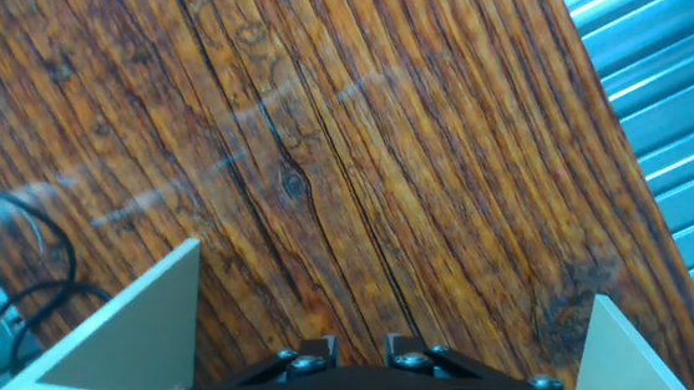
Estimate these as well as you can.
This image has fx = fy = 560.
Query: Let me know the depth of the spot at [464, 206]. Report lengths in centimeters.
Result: The camera is 51.5 cm from the spot at [464, 206].
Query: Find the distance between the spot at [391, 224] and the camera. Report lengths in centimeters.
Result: Estimated at 52.8 cm.
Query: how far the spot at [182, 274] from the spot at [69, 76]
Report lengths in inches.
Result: Around 8.7 in.
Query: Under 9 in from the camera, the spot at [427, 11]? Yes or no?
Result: No
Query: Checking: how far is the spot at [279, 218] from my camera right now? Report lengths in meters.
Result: It's about 0.542 m away.
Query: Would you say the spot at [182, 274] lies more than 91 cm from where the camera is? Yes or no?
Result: No
